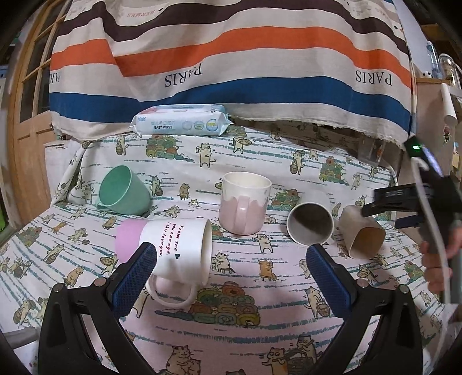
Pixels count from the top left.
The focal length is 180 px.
Question: Which vertical rule-of-thirds line is the grey mug near (x=310, y=223) farther from: left or right?
Answer: left

Question: A hand sweeping in sideways from the right side of the frame would come level with which one first, the grey mug near (x=310, y=223) or the white mug near (x=179, y=248)?
Answer: the grey mug

Question: A laser rangefinder at the camera fires one pulse that strikes both the white mug near (x=179, y=248) and the grey mug near (x=310, y=223). Does the reflection off the white mug near (x=179, y=248) come back later?
Answer: no

Question: Moving straight at a fixed speed, which of the white mug near (x=179, y=248) or the grey mug near (x=310, y=223) would take the camera more seconds to touch?
Answer: the grey mug

